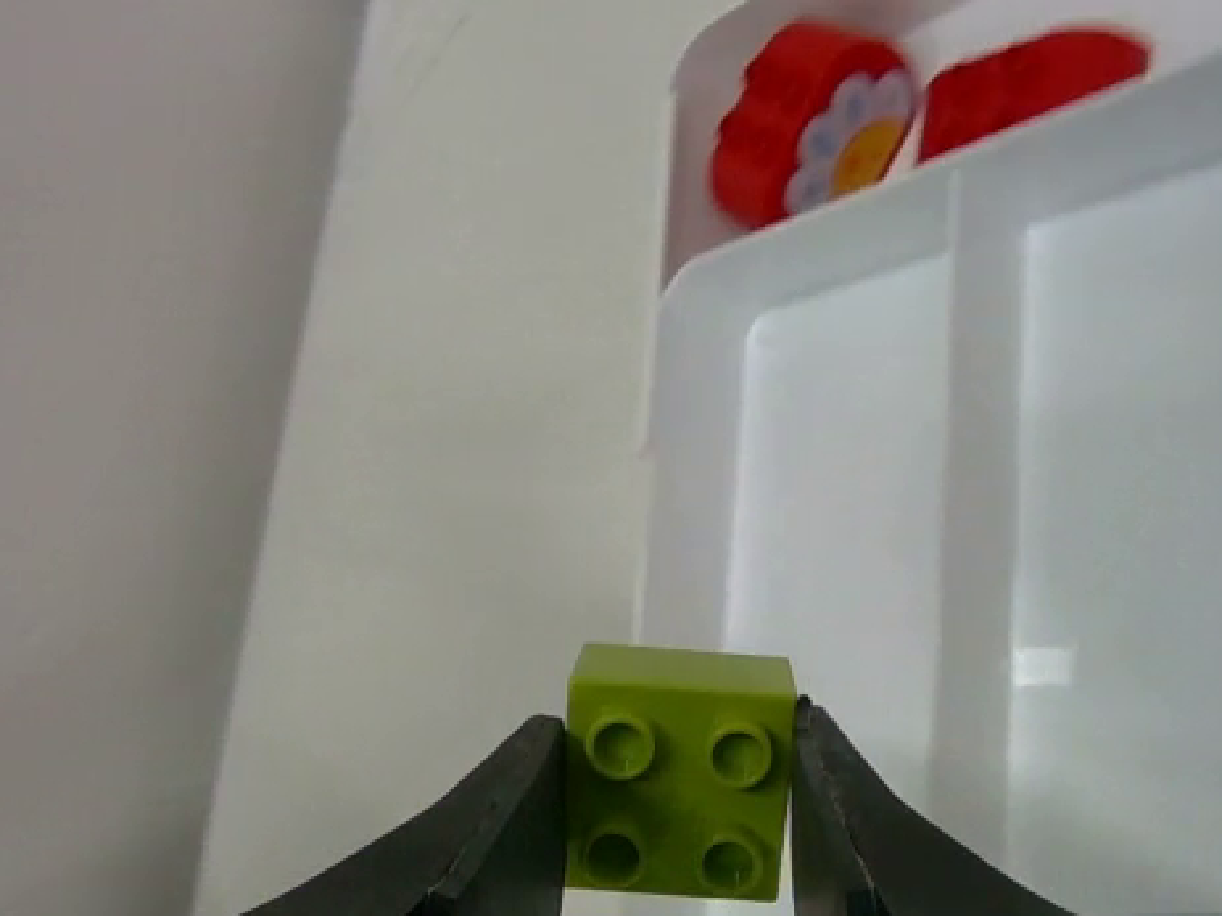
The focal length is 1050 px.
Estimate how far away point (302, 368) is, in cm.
65.1
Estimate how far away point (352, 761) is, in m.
0.52
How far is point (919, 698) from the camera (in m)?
0.27
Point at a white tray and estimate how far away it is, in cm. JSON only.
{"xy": [1115, 447], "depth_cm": 24.1}
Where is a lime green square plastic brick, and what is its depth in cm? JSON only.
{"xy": [679, 737], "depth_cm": 13.5}
